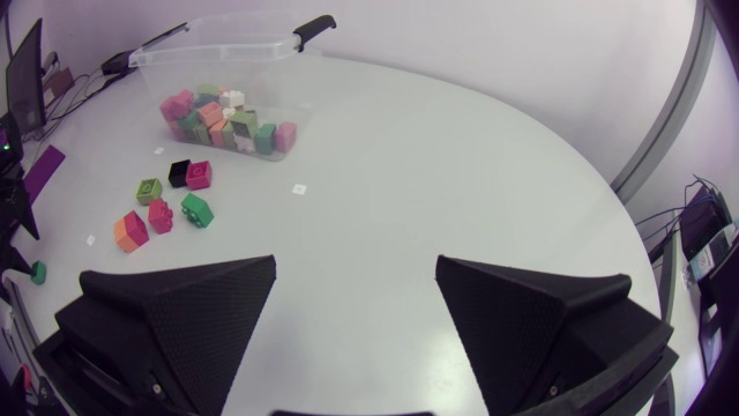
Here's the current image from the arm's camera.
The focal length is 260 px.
### whether point (x=286, y=28) is farther from the viewer than point (x=398, y=385)
yes

### whether point (x=476, y=398) is farther from the viewer than point (x=296, y=89)
no

### whether point (x=454, y=384) is farther from the viewer than point (x=269, y=154)
no

### Can you tell how far point (x=412, y=245) is from the camera (centimeters)?
29.3 cm

### How far is point (x=398, y=385) to point (x=412, y=245) (centimeters)?
15.6 cm

